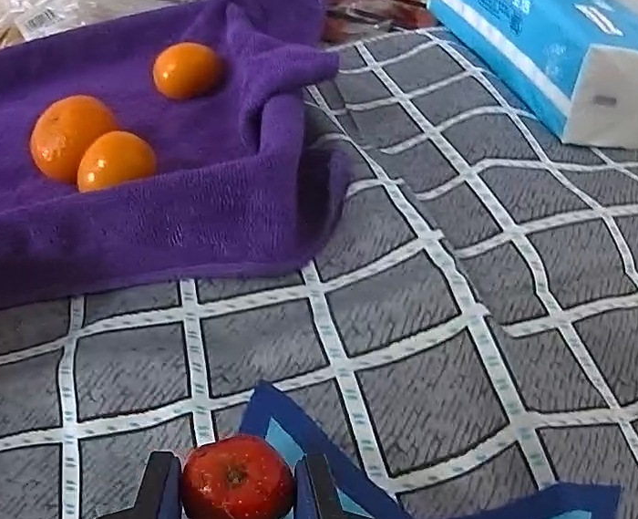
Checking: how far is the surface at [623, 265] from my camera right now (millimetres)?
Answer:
Roughly 188 mm.
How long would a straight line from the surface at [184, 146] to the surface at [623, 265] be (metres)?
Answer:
That's roughly 0.197 m.
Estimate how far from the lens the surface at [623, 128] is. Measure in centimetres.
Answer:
24.4 cm or so.
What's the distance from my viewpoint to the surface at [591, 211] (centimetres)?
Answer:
The camera is 20.3 cm from the surface at [591, 211].
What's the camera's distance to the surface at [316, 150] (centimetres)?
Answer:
Estimated at 21.8 cm.
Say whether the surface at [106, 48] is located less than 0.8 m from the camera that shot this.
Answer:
Yes
